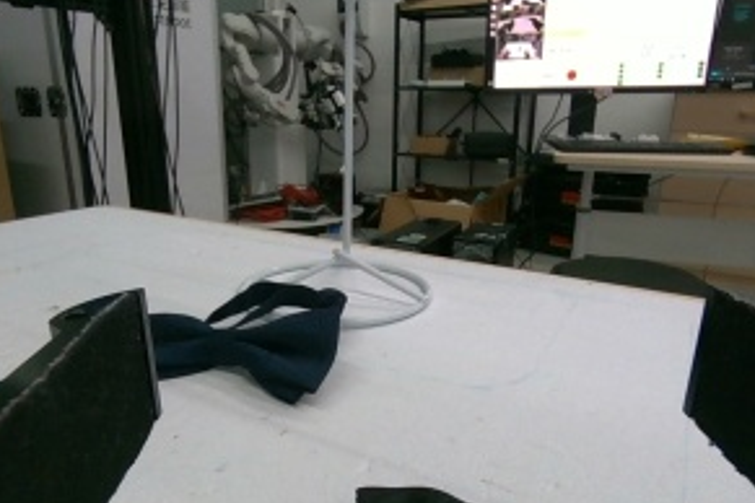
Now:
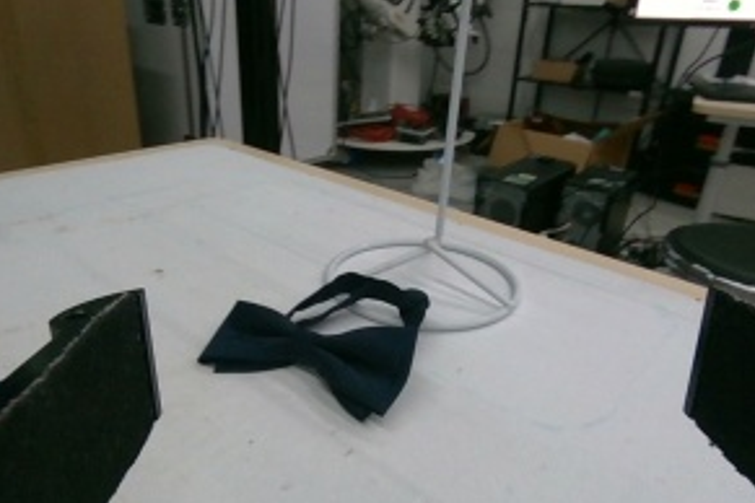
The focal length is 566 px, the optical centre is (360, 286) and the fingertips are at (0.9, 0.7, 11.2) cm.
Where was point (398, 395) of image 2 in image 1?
[326, 375]
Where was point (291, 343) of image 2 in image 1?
[211, 342]
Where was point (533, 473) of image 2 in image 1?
[471, 424]
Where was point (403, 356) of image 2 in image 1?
[328, 338]
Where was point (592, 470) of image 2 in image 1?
[527, 415]
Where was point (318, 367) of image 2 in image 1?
[241, 362]
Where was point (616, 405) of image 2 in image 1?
[537, 365]
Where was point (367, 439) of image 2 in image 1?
[300, 419]
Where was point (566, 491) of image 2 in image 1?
[506, 433]
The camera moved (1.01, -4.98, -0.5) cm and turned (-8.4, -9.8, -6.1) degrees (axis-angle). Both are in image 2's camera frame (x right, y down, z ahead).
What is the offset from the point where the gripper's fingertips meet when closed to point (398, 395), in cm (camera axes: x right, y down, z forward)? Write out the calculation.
In image 1: (326, 375)
Lens distortion: small
Corrected for the turn = (326, 375) rotated by (8.4, 9.8, 6.1) degrees = (418, 292)
Shift in y = 292 - 395 = -103 px
Pixels from centre = 292 - 286 = 6 px
Depth = (focal length * move down - pixels from centre * move ahead) / shift = (566 * (-4.98) - 6 * (-0.5)) / (-103) = (-2818.68 - (-3)) / (-103) = -2815.68 / (-103) = 27.3 cm
Right of the camera = (x - centre x) * depth / focal length = (398 - 360) * 27.3 / 566 = 1.8 cm
Down from the camera = (y - centre y) * depth / focal length = (395 - 286) * 27.3 / 566 = 5.3 cm
Offset = (right, down, depth) - fingertips = (1.8, 5.3, 27.3) - (0.9, 0.7, 11.2) = (0.9, 4.6, 16.1) cm
Would the fingertips close on that exact spot? no
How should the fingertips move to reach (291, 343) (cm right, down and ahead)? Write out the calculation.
In image 1: (211, 342)
Lens distortion: small
Corrected for the turn = (211, 342) rotated by (8.4, 9.8, 6.1) degrees = (311, 248)
Shift in y = 248 - 343 = -95 px
Pixels from centre = 248 - 286 = -38 px
Depth = (focal length * move down - pixels from centre * move ahead) / shift = (566 * (-4.98) - (-38) * (-0.5)) / (-95) = (-2818.68 - 19) / (-95) = -2837.68 / (-95) = 29.9 cm
Right of the camera = (x - centre x) * depth / focal length = (291 - 360) * 29.9 / 566 = -3.6 cm
Down from the camera = (y - centre y) * depth / focal length = (343 - 286) * 29.9 / 566 = 3.0 cm
Offset = (right, down, depth) - fingertips = (-3.6, 3.0, 29.9) - (0.9, 0.7, 11.2) = (-4.5, 2.3, 18.7) cm
Would the fingertips close on that exact spot? no
